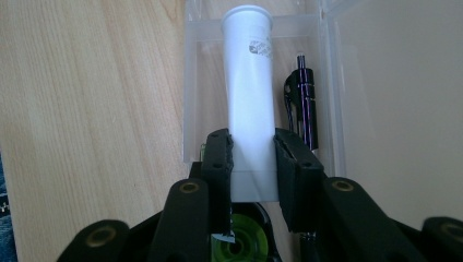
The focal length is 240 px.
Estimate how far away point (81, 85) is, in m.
0.145
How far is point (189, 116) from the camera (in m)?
0.139
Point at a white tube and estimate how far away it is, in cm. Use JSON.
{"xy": [248, 93], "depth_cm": 8.6}
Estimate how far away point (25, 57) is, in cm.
15.0
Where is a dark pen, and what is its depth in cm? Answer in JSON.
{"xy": [304, 103], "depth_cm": 12.5}
